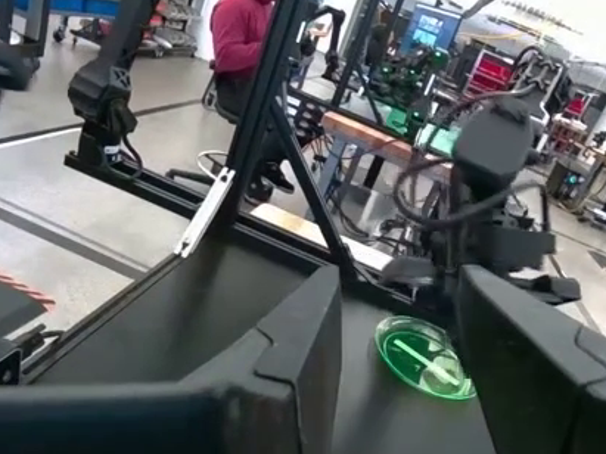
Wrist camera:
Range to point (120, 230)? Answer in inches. Point (120, 230) sits about 94.1 in away.
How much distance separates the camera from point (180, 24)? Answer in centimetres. Roughly 595.3 cm.
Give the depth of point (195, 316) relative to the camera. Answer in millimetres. Close to 585 mm.
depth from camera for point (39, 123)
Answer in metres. About 3.183 m from the camera.
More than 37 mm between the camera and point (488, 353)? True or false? true
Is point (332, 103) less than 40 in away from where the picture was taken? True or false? false
